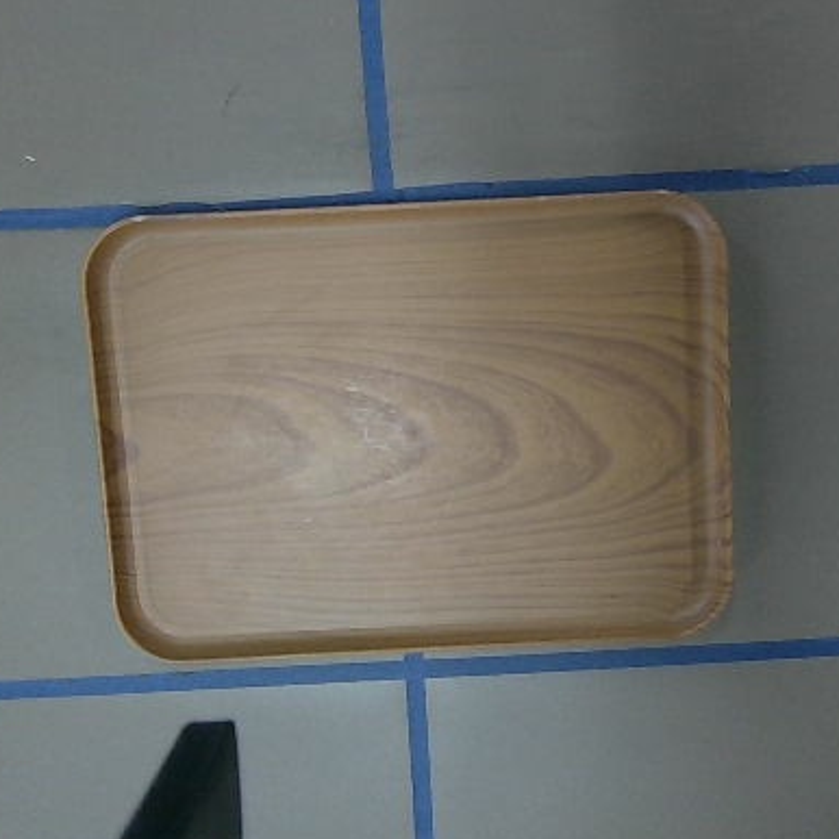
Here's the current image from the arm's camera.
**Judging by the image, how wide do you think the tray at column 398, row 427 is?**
~309 millimeters

